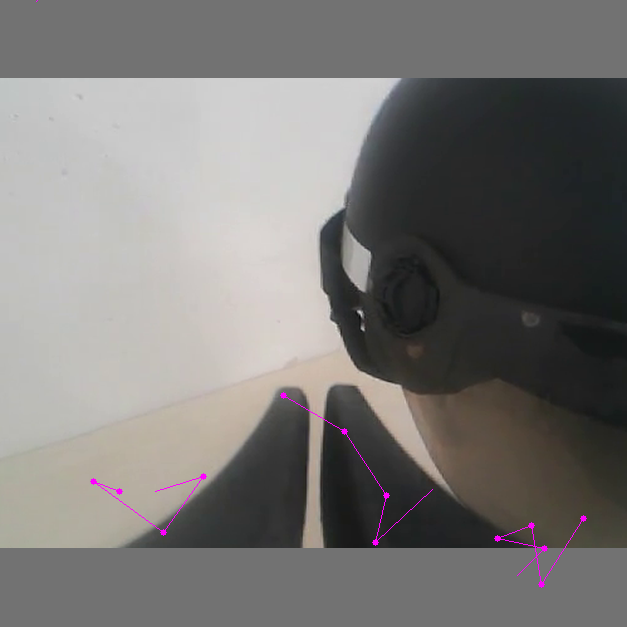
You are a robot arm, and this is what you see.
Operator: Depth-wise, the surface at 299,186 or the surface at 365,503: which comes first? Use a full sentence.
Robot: Comparing how far the surface at 299,186 and the surface at 365,503 are from the camera, the nearer is the surface at 365,503.
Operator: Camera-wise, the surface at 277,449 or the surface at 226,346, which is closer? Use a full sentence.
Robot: Between the surface at 277,449 and the surface at 226,346, the one closer to the camera is the surface at 277,449.
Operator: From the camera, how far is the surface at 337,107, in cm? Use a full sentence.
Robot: The surface at 337,107 has a depth from the camera of 70.8 centimeters.
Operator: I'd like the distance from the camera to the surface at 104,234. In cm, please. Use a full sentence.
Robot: From where the picture was taken, the surface at 104,234 is about 66.6 centimeters away.
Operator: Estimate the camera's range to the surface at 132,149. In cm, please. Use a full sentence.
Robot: The surface at 132,149 lies at roughly 63.7 centimeters from the camera.
